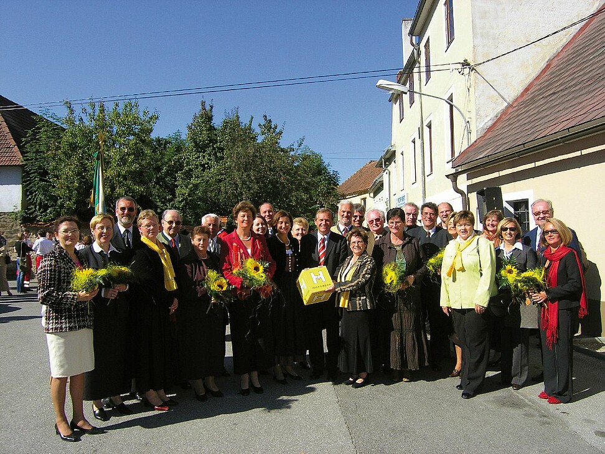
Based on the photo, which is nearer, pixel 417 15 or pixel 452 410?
pixel 452 410

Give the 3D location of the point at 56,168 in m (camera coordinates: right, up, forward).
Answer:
(-11.57, 2.76, 23.45)

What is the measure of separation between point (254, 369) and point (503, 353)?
3029 mm

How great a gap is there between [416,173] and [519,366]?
15.7 meters

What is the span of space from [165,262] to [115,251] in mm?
534

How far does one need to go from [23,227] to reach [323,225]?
2277 cm

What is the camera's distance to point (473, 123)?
13.4 meters

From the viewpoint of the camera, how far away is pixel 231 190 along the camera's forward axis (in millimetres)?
23484

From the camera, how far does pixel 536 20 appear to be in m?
13.4

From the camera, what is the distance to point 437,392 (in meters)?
5.78

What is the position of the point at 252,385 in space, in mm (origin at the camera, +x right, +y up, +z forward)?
(-601, -1897, 5973)

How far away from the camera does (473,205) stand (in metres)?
13.6

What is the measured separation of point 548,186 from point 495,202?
1.27 m

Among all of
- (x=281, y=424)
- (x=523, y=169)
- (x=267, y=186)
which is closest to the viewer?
(x=281, y=424)

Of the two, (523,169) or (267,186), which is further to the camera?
(267,186)

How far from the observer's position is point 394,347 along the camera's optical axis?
6070mm

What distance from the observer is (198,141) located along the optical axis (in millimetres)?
28812

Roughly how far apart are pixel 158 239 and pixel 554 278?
459 cm

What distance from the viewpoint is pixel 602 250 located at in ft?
26.3

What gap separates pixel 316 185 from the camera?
2553 cm

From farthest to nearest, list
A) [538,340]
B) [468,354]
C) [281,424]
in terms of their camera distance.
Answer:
[538,340] → [468,354] → [281,424]

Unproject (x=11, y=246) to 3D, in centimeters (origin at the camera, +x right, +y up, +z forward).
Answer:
(-1425, -98, 2439)
